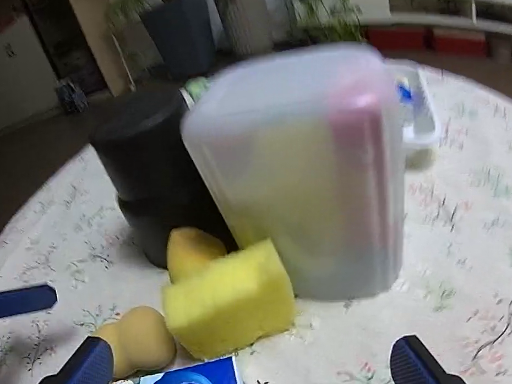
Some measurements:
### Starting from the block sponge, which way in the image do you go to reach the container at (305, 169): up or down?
Up.

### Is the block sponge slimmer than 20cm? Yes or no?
Yes.

